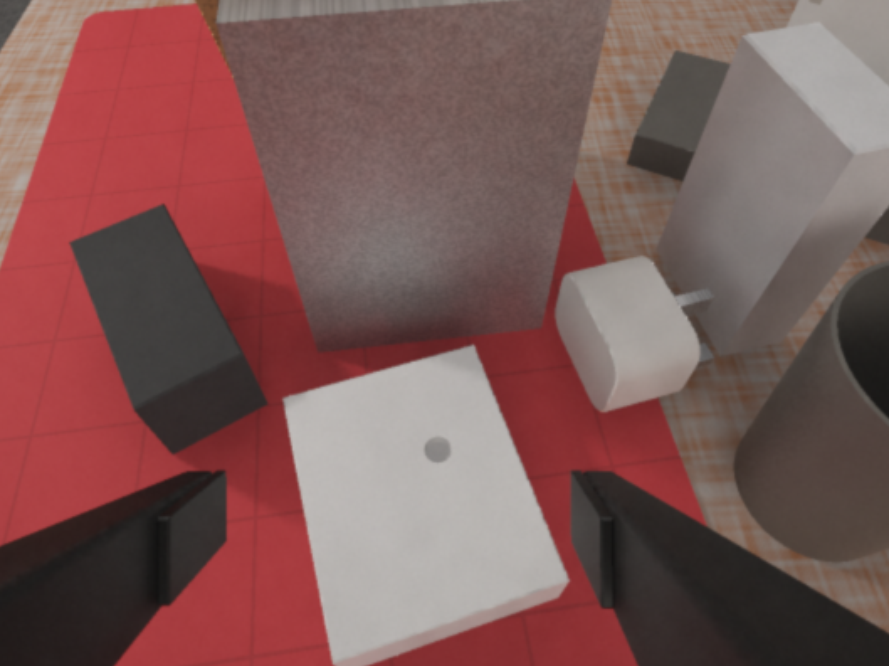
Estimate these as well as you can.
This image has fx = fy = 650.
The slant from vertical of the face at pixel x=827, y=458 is 4°.
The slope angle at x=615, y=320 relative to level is 0°.
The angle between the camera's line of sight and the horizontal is 58°.
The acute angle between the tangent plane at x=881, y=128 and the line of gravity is 90°.
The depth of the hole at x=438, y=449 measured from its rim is 4 millimetres.
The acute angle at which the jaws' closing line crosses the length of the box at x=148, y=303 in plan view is 57°.
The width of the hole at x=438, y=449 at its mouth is 8 millimetres.
